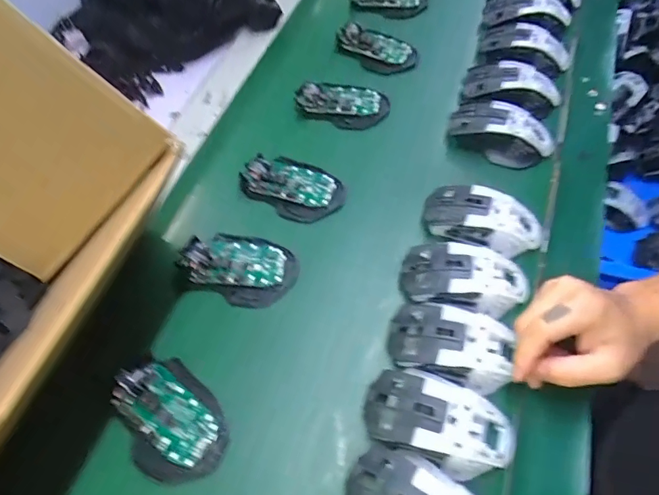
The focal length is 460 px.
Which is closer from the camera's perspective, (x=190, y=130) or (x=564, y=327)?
(x=564, y=327)

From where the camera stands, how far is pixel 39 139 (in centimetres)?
32.7

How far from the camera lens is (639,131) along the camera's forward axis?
0.72 m

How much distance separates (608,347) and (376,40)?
47.7cm

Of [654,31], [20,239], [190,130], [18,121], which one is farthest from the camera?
[654,31]

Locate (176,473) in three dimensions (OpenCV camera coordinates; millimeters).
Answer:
(-120, 178, 360)

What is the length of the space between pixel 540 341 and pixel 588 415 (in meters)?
0.09

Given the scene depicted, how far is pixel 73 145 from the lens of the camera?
0.33 metres

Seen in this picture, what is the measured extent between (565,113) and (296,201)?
0.36 m

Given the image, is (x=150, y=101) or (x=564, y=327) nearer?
(x=564, y=327)

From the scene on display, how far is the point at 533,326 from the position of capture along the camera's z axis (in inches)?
14.14

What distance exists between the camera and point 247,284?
440 millimetres

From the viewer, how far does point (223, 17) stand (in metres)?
0.64

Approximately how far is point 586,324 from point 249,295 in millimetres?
285

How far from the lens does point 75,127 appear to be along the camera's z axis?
1.065 ft

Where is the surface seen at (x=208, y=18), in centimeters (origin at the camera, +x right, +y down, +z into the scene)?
(-17.0, -32.1, 64.2)

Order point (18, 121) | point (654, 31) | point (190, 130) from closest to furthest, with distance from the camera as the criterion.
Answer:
point (18, 121) < point (190, 130) < point (654, 31)

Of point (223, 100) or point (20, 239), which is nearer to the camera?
point (20, 239)

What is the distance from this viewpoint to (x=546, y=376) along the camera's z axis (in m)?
0.35

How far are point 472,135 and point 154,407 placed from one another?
0.42 m

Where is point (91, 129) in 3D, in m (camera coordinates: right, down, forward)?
(-0.171, -0.084, 0.328)

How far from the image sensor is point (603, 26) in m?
0.74

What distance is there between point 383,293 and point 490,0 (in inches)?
18.06
